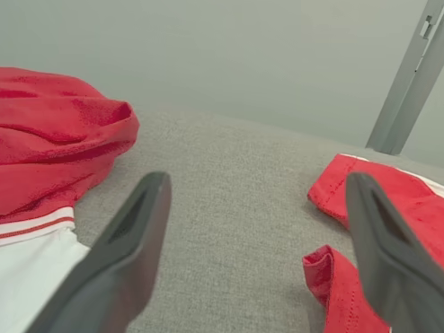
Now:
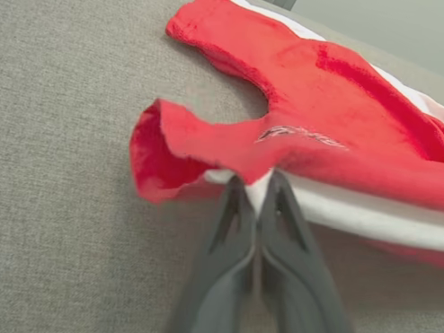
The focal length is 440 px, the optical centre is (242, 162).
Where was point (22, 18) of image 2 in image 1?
[186, 217]
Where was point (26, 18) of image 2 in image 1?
[189, 217]
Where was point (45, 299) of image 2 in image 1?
out of view
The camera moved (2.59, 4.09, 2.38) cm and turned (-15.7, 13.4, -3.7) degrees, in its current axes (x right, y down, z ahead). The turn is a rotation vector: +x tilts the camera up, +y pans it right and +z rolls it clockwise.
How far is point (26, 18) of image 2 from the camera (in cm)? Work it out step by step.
In image 1: (189, 217)
Lens distortion: small
Corrected for the turn = (189, 217) rotated by (15.7, -13.4, 3.7) degrees = (79, 88)
Disparity in y = 88 - 18 = 70 px
Pixels from centre = 88 - 162 = -74 px
Depth = (focal length * move down - pixels from centre * move ahead) / disparity = (440 * 4.09 - (-74) * 2.38) / 70 = (1799.6 - (-176.12)) / 70 = 1975.72 / 70 = 28.2 cm
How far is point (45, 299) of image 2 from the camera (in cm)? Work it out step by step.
In image 1: out of view, so can't triangulate
Estimated depth ~ 18.0 cm
